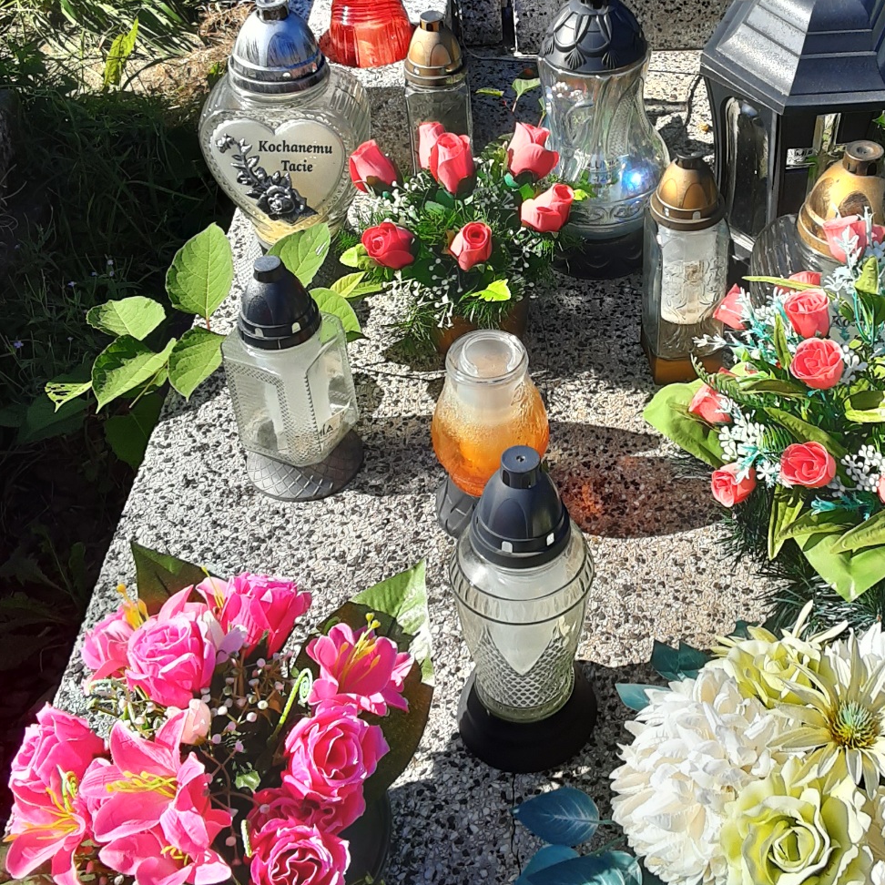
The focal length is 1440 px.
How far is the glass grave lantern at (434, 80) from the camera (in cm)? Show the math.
Edges: (434, 9), (416, 170)
Actual size ≈ 19.9 cm
Size in pixels = √((434 - 416)² + (170 - 9)²) = 162 px
Distance from the camera = focal length × actual size / size in pixels = 1440 × 19.9 / 162 = 176.9 cm
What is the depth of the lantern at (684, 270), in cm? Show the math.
Edges: (687, 156), (683, 381)
Actual size ≈ 23.4 cm
Size in pixels = √((687 - 683)² + (381 - 156)²) = 225 px
Distance from the camera = focal length × actual size / size in pixels = 1440 × 23.4 / 225 = 149.8 cm
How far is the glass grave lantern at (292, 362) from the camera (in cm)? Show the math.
Edges: (267, 254), (310, 500)
Actual size ≈ 24.4 cm
Size in pixels = √((310 - 267)² + (500 - 254)²) = 250 px
Distance from the camera = focal length × actual size / size in pixels = 1440 × 24.4 / 250 = 140.5 cm
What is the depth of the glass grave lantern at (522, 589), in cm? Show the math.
Edges: (517, 446), (526, 771)
Actual size ≈ 25.7 cm
Size in pixels = √((526 - 517)² + (771 - 446)²) = 325 px
Distance from the camera = focal length × actual size / size in pixels = 1440 × 25.7 / 325 = 113.9 cm
